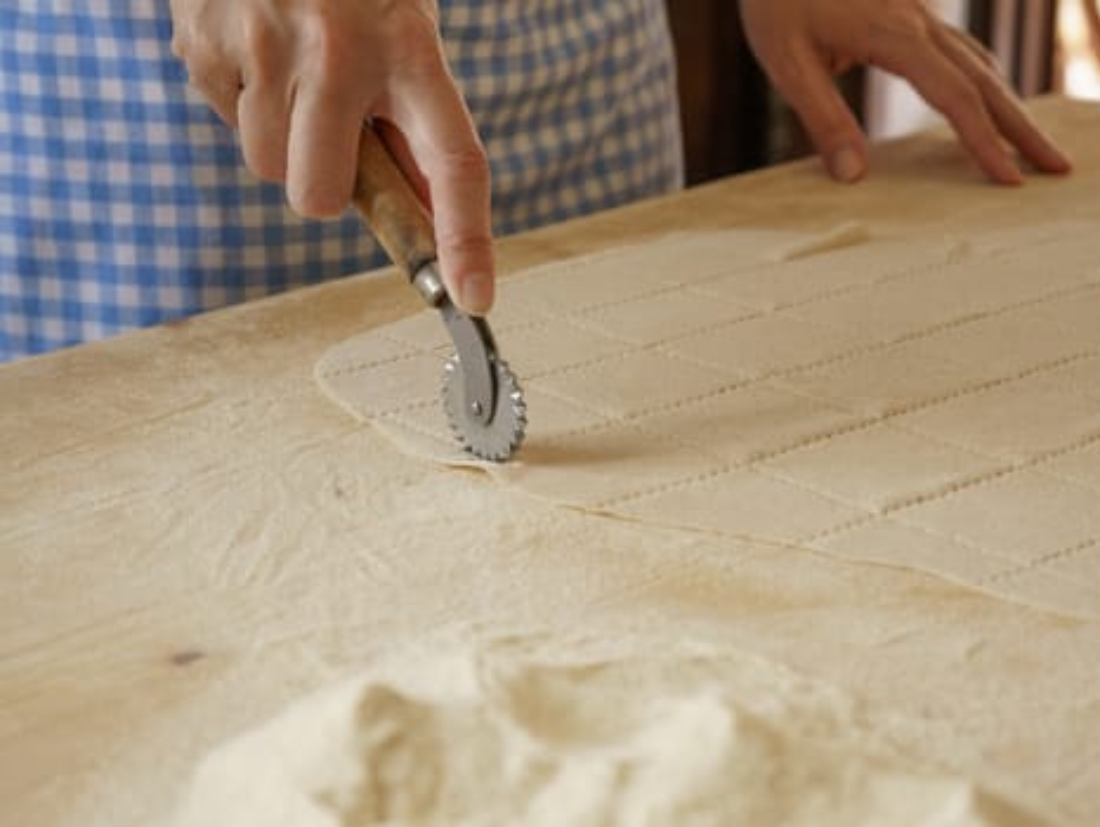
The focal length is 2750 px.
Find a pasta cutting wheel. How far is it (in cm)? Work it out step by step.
Pixel: (475, 346)
Opposite edges: (362, 131), (511, 457)
Span in the image = √((511 - 362)² + (457 - 131)²) = 358 px
Actual span ≈ 13.0 cm
Depth = focal length × actual span / span in the image = 2750 × 13.0 / 358 = 99.9 cm
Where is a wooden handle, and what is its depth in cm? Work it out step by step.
Pixel: (393, 206)
Opposite edges: (362, 128), (418, 268)
Span in the image = √((418 - 362)² + (268 - 128)²) = 151 px
Actual span ≈ 5.5 cm
Depth = focal length × actual span / span in the image = 2750 × 5.5 / 151 = 100.2 cm
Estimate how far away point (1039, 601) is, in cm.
89.7
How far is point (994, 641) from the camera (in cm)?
87.9
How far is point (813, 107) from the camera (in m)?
1.394
